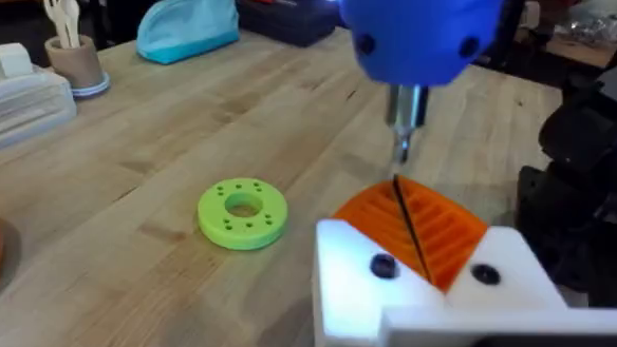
**Question:** By what amount is the spot at (589, 299) deeper than the spot at (454, 33) (cm)? No need to be exact. Say it as you would aloud.
**Answer:** twenty-nine centimetres

**Question:** Quick check: how far is the spot at (454, 33) from the spot at (161, 190) (cm)? No need to be exact. Say it as you would aloud.
**Answer:** thirty-eight centimetres

**Question:** ok so the spot at (185, 139) and the spot at (112, 343), which one is further away from the camera in this shot
**Answer:** the spot at (185, 139)

